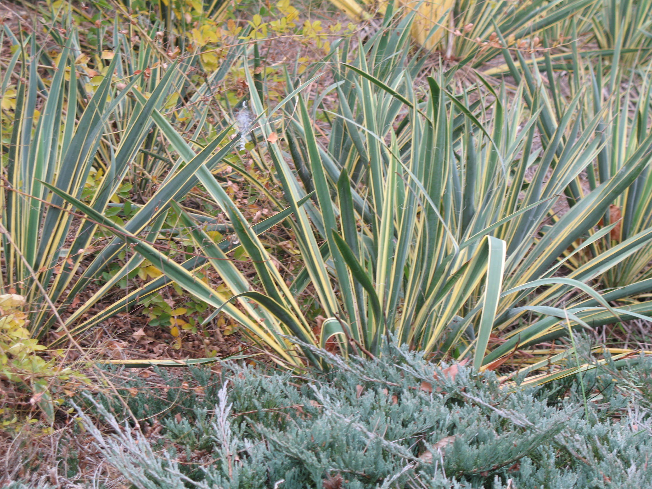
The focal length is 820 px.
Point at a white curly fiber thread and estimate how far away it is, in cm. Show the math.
Pixel: (244, 123)
Edges: (242, 151), (245, 100)
Apparent size = √((245 − 242)² + (151 − 100)²) = 51 px
True size ≈ 9.0 cm
Distance from the camera = focal length × true size ÷ apparent size = 820 × 9.0 ÷ 51 = 144.7 cm
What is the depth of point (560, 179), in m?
1.42
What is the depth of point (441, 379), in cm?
113.5
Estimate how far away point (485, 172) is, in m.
1.40
